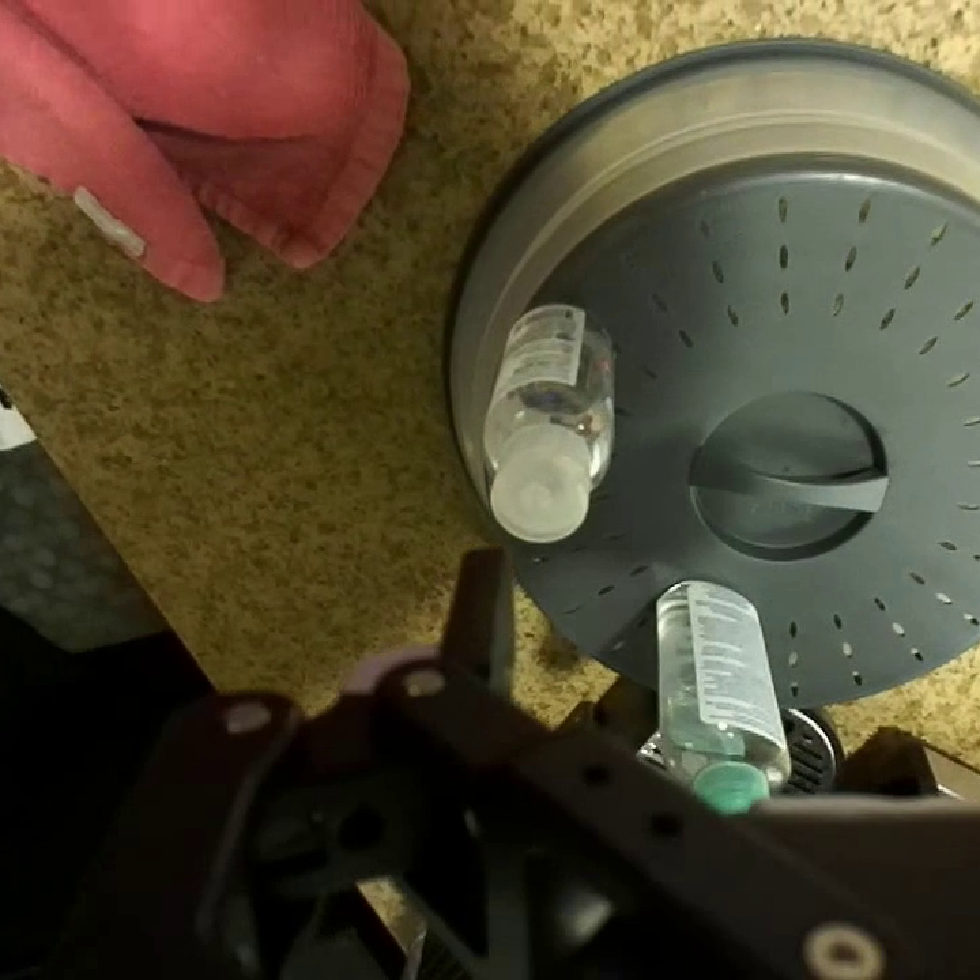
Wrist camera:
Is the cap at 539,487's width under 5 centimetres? Yes
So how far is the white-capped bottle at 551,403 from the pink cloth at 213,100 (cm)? 18.1 centimetres
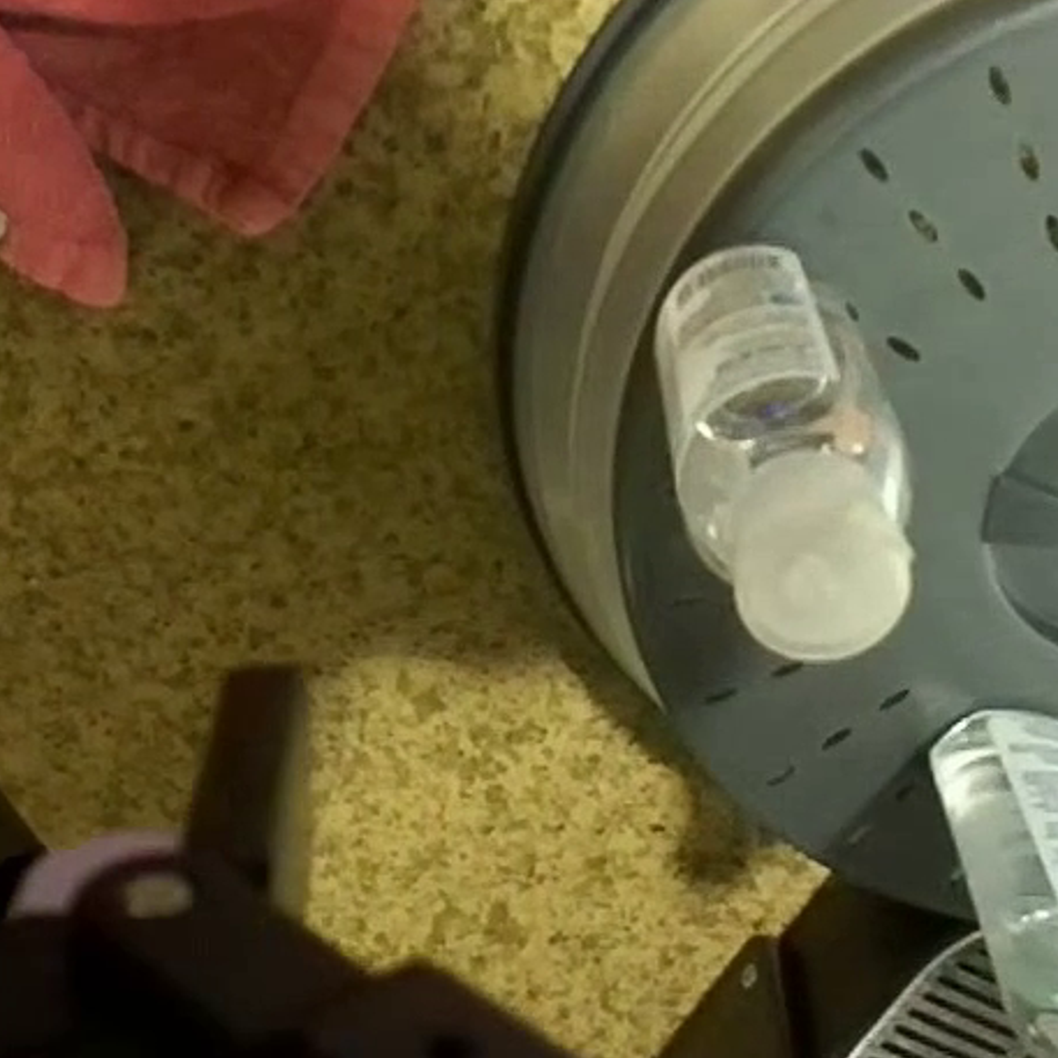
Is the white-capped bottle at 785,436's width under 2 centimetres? No
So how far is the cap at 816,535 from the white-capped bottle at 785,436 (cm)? 2.1 centimetres
